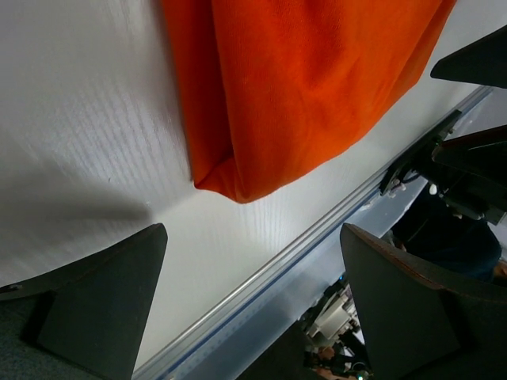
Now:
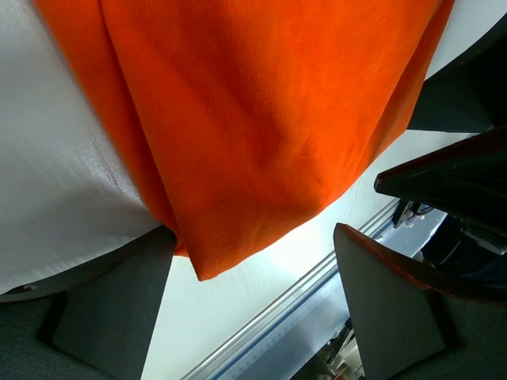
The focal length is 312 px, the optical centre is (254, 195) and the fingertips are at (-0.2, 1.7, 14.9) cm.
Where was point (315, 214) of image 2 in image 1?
[342, 151]
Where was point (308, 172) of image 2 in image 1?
[347, 100]
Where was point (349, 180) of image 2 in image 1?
[372, 122]
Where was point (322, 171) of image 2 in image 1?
[358, 103]
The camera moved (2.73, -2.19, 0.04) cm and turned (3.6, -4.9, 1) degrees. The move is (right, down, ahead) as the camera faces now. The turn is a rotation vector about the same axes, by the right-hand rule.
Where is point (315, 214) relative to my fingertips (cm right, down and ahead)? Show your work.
In image 1: (342, 151)
Lens distortion: small
With the camera's turn undone = (342, 151) rotated by (-3.6, 4.9, -1) degrees = (370, 168)
Parallax in x = 370 - 315 = 55 px
Pixels from centre = 370 - 254 = 116 px
Depth = (focal length * move right - pixels from centre * move ahead) / parallax = (312 * 2.73 - 116 * 0.04) / 55 = (851.76 - 4.64) / 55 = 847.12 / 55 = 15.4 cm
Right of the camera = (x - centre x) * depth / focal length = (315 - 254) * 15.4 / 312 = 3.0 cm
Down from the camera = (y - centre y) * depth / focal length = (214 - 195) * 15.4 / 312 = 0.9 cm
From the fingertips = (right, down, depth) - fingertips = (3.0, 0.9, 15.4) - (-0.2, 1.7, 14.9) = (3.2, -0.8, 0.5) cm
Between the fingers? maybe
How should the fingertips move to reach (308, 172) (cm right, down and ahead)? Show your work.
In image 1: (347, 100)
Lens distortion: small
With the camera's turn undone = (347, 100) rotated by (-3.6, 4.9, -1) degrees = (373, 117)
Parallax in x = 373 - 308 = 65 px
Pixels from centre = 373 - 254 = 119 px
Depth = (focal length * move right - pixels from centre * move ahead) / parallax = (312 * 2.73 - 119 * 0.04) / 65 = (851.76 - 4.76) / 65 = 847 / 65 = 13.0 cm
Right of the camera = (x - centre x) * depth / focal length = (308 - 254) * 13.0 / 312 = 2.2 cm
Down from the camera = (y - centre y) * depth / focal length = (172 - 195) * 13.0 / 312 = -1.0 cm
From the fingertips = (right, down, depth) - fingertips = (2.2, -1.0, 13.0) - (-0.2, 1.7, 14.9) = (2.4, -2.7, -1.9) cm
Between the fingers? no
